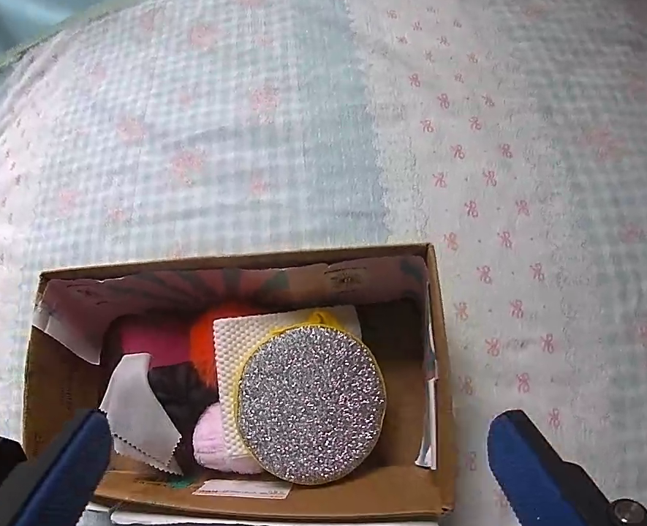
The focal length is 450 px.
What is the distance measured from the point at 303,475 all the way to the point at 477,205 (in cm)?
26.8

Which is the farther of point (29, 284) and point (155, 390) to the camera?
point (29, 284)

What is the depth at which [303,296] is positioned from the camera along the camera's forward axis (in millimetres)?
337

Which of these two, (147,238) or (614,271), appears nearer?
(614,271)

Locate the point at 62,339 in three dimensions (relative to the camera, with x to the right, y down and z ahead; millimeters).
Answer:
(-223, 63, 334)

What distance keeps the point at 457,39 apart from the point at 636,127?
22.2cm

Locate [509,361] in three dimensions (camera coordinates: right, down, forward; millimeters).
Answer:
(150, 77, 333)

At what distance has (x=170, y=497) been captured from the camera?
0.838ft

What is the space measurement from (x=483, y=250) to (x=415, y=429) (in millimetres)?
160

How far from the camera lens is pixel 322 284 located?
31.9cm

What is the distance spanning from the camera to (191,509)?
0.790 ft

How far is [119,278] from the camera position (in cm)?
32.4

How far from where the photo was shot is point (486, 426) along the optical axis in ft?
1.043

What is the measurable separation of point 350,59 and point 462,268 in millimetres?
266

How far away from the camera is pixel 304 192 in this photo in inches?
16.57

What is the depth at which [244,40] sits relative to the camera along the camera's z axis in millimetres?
509

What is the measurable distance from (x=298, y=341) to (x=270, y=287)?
0.161 feet

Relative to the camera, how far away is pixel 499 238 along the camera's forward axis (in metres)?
0.370

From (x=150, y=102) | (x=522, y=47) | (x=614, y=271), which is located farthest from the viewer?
(x=150, y=102)

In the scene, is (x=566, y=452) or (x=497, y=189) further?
(x=497, y=189)

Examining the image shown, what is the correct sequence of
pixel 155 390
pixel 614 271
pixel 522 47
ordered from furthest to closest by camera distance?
pixel 522 47
pixel 614 271
pixel 155 390

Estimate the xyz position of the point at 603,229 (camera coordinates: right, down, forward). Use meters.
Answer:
(0.256, -0.034, 0.352)

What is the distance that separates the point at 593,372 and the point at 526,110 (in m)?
0.260
